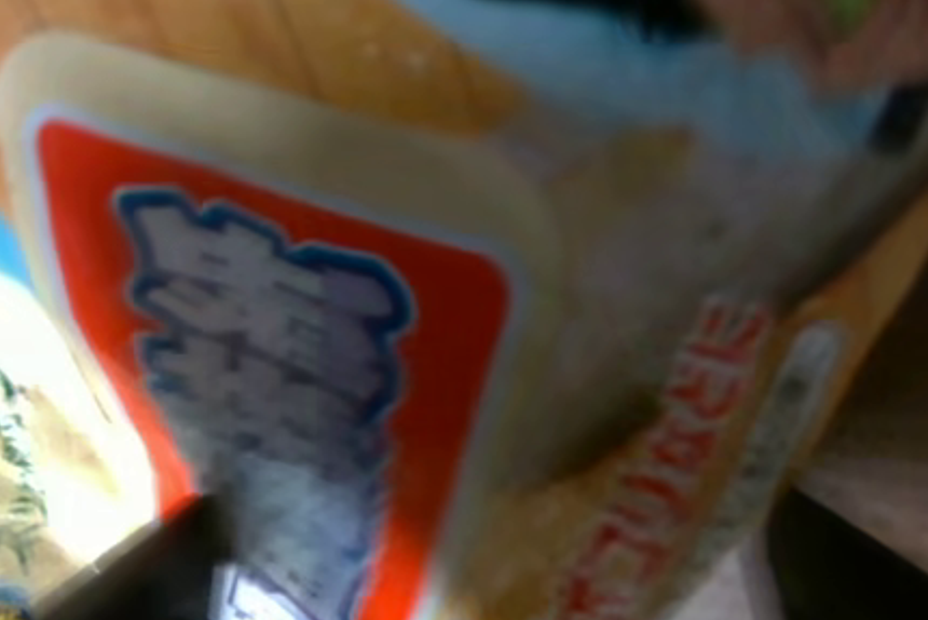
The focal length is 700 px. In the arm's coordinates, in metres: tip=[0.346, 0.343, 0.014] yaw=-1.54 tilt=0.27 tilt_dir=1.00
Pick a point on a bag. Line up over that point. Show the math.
Bag: at (380, 197)
Going straight down, the gripper lands at: (471, 548)
Error right in the image ≈ -0.002 m
Error up in the image ≈ 0.050 m
Image right, in the arm's axes = (cos(yaw), sin(yaw)) = (cos(-1.54), sin(-1.54)) = (0.031, -1.000)
Image up, in the arm's axes = (-sin(yaw), cos(yaw)) = (1.000, 0.031)
Move = error right × image right + error up × image up = -0.002 × (0.031, -1.000) + 0.050 × (1.000, 0.031) = (0.050, 0.004) m
Goal = tip + move = (0.346, 0.343) + (0.050, 0.004) = (0.396, 0.347) m
Distance to move = √(0.050² + 0.004²) = 0.050 m
Lined up to begin with (within 0.02 m)? 0.050 ≥ 0.02, so no
